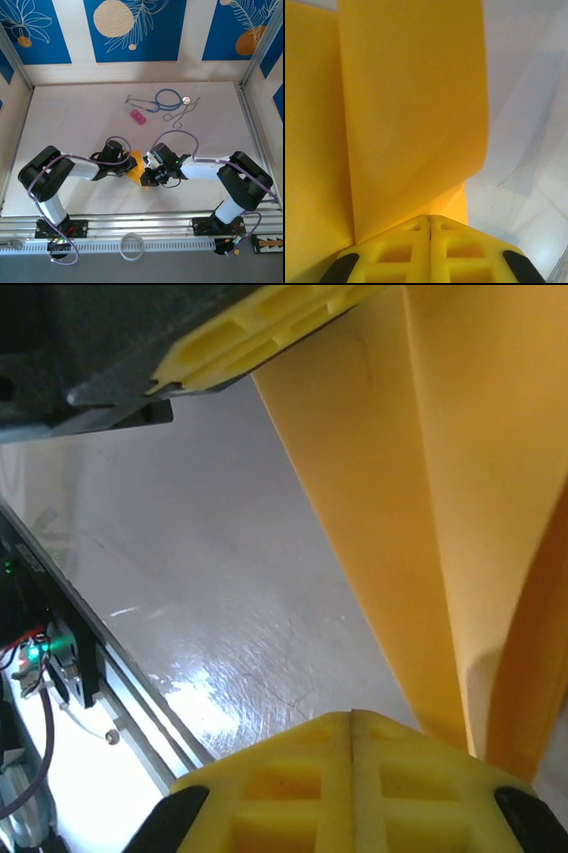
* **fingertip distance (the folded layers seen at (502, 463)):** 0.060 m
